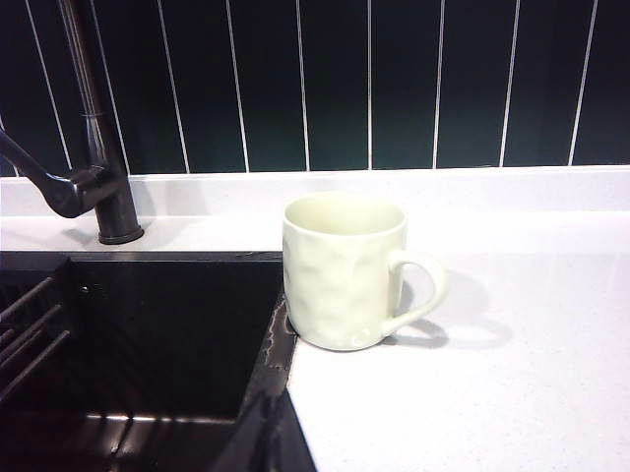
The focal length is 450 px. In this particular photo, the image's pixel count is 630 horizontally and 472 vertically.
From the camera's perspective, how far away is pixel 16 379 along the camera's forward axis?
0.410 metres

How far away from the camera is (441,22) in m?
0.485

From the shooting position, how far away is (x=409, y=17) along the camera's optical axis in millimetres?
485

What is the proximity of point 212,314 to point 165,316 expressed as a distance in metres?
0.051

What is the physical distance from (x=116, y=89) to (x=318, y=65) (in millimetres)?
249

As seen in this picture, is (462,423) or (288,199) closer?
(462,423)

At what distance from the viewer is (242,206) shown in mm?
576

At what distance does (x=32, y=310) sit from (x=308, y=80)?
1.246 feet

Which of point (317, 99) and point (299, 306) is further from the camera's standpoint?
point (317, 99)

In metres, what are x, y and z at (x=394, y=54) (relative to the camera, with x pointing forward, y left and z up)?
(0.501, -0.082, 0.201)

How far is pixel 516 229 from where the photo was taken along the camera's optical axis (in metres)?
0.506

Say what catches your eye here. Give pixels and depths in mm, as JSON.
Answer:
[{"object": "mug", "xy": [345, 270], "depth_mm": 287}]

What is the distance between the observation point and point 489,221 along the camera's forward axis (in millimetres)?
531

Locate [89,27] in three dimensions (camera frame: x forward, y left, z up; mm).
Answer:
(521, 269, 241)

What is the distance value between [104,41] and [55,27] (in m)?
0.062

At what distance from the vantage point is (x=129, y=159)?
58.3 centimetres

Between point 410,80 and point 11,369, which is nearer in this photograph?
point 11,369

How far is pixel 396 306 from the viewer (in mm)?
321
